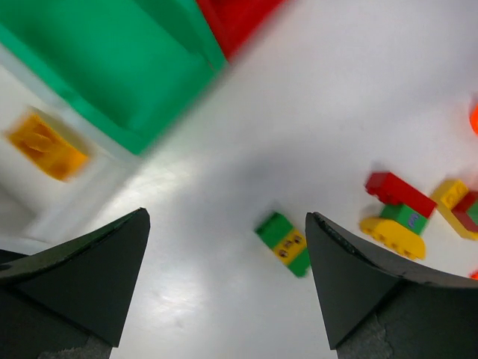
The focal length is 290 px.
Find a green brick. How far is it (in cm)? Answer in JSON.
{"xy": [400, 213], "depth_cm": 27.9}
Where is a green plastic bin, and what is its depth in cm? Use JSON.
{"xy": [128, 61], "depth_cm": 27.0}
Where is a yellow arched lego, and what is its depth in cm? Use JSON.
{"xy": [389, 232], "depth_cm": 28.0}
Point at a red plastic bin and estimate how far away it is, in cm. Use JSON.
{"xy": [233, 19], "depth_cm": 24.9}
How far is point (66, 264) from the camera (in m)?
0.080
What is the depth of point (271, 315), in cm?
30.4
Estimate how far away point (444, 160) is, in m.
0.316
